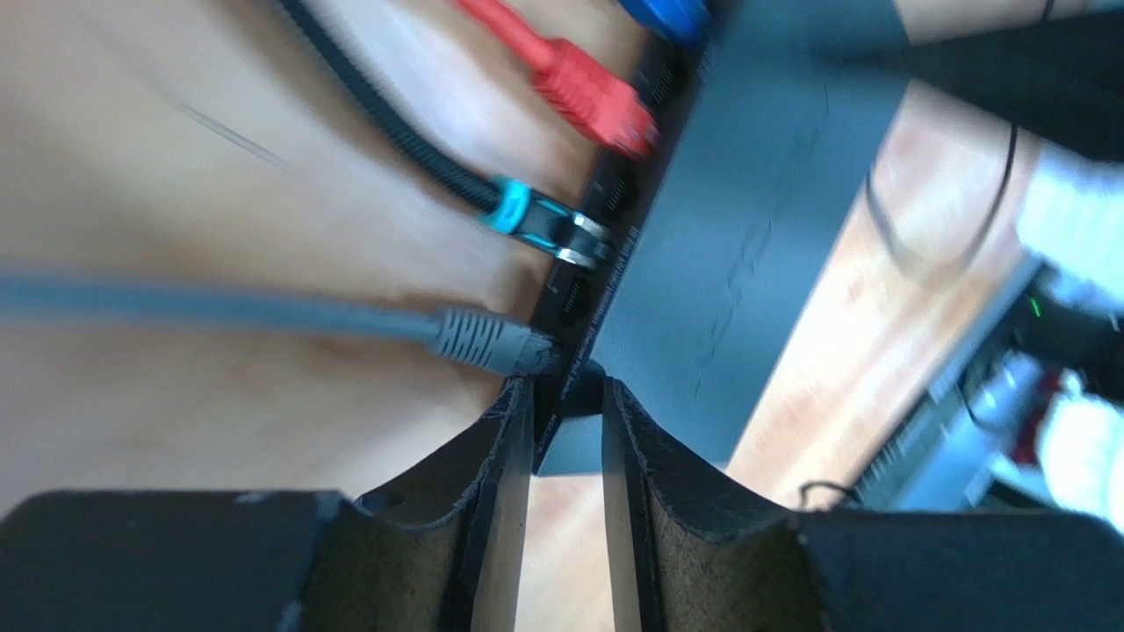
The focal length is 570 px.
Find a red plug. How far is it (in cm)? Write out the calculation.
Location: (583, 90)
Edges: (540, 93), (575, 46)
Apparent span = √((575 − 540)² + (93 − 46)²) = 59 px
Real span ≈ 1.2 cm
Distance from the camera = focal length × real span ÷ apparent span = 570 × 1.2 ÷ 59 = 11.6 cm
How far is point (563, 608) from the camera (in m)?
0.231
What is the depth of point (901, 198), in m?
0.284
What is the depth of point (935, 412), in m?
0.501
